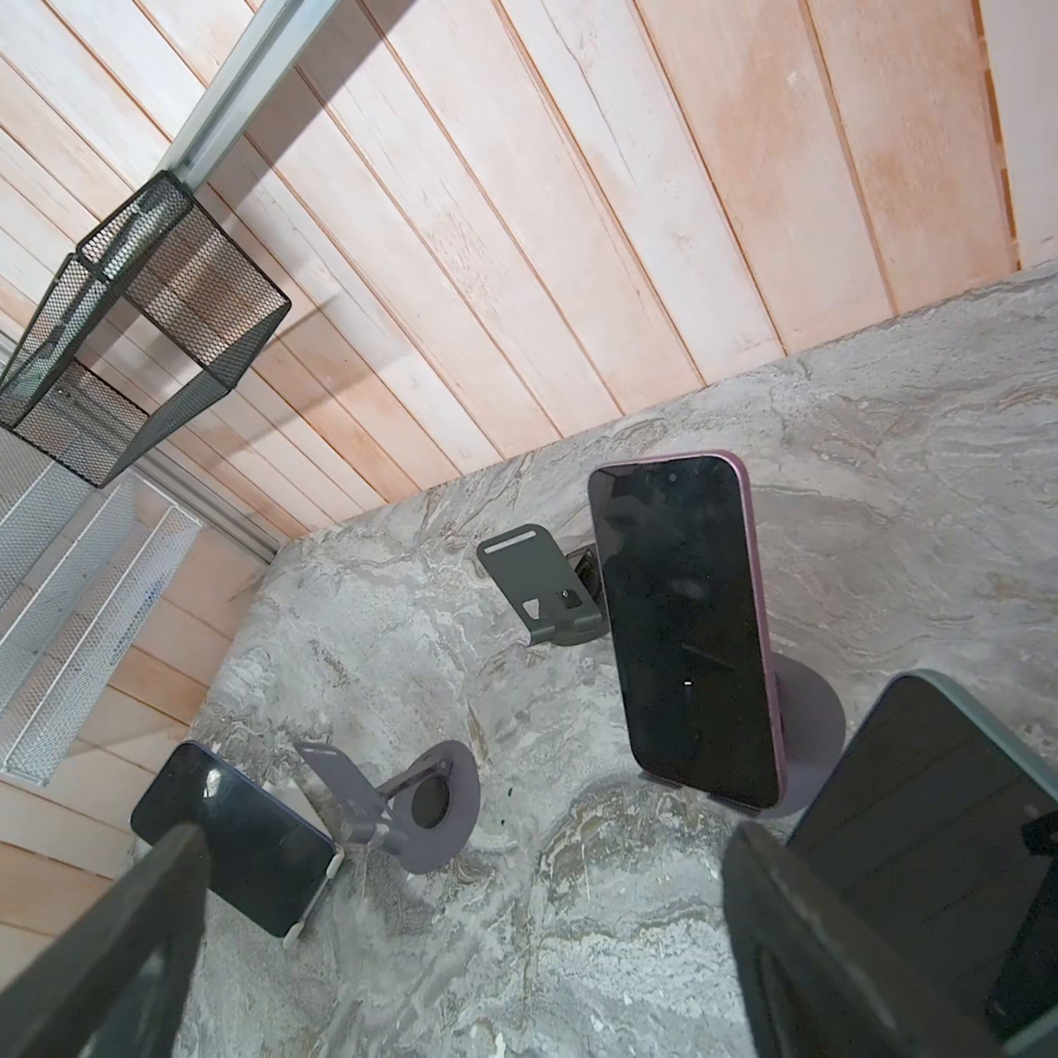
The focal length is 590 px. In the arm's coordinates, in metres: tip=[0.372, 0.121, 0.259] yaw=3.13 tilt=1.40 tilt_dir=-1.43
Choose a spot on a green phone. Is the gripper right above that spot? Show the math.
Green phone: at (968, 853)
Spot straight below the gripper: below the picture
Gap right in the picture ~ 0.065 m
Gap up in the picture ~ 0.028 m
Picture right, in the arm's axes = (cos(yaw), sin(yaw)) = (cos(3.13), sin(3.13)) = (-1.000, 0.012)
Picture up, in the arm's axes = (-sin(yaw), cos(yaw)) = (-0.012, -1.000)
Move = gap right * picture right + gap up * picture up = 0.065 * (-1.000, 0.012) + 0.028 * (-0.012, -1.000) = (-0.065, -0.027) m
New position = tip + move = (0.372, 0.121) + (-0.065, -0.027) = (0.307, 0.094) m
Distance to move = sqrt((-0.065)**2 + (-0.027)**2) = 0.070 m
Lined up (within 0.02 m)? 0.070 >= 0.02, so no
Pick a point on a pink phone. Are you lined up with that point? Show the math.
Pink phone: at (681, 623)
Spot straight below the gripper: below the picture
Gap right in the picture ~ 0.014 m
Gap up in the picture ~ 0.129 m
Picture right, in the arm's axes = (cos(yaw), sin(yaw)) = (cos(3.13), sin(3.13)) = (-1.000, 0.012)
Picture up, in the arm's axes = (-sin(yaw), cos(yaw)) = (-0.012, -1.000)
Move = gap right * picture right + gap up * picture up = 0.014 * (-1.000, 0.012) + 0.129 * (-0.012, -1.000) = (-0.016, -0.129) m
New position = tip + move = (0.372, 0.121) + (-0.016, -0.129) = (0.356, -0.008) m
Distance to move = sqrt((-0.016)**2 + (-0.129)**2) = 0.130 m
Lined up (within 0.02 m)? 0.130 >= 0.02, so no
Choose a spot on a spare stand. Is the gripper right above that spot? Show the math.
Spare stand: at (536, 588)
Spot straight below the gripper: below the picture
Gap right in the picture ~ -0.081 m
Gap up in the picture ~ 0.242 m
Picture right, in the arm's axes = (cos(yaw), sin(yaw)) = (cos(3.13), sin(3.13)) = (-1.000, 0.012)
Picture up, in the arm's axes = (-sin(yaw), cos(yaw)) = (-0.012, -1.000)
Move = gap right * picture right + gap up * picture up = -0.081 * (-1.000, 0.012) + 0.242 * (-0.012, -1.000) = (0.078, -0.243) m
New position = tip + move = (0.372, 0.121) + (0.078, -0.243) = (0.450, -0.122) m
Distance to move = sqrt(0.078**2 + (-0.243)**2) = 0.255 m
Lined up (within 0.02 m)? 0.255 >= 0.02, so no
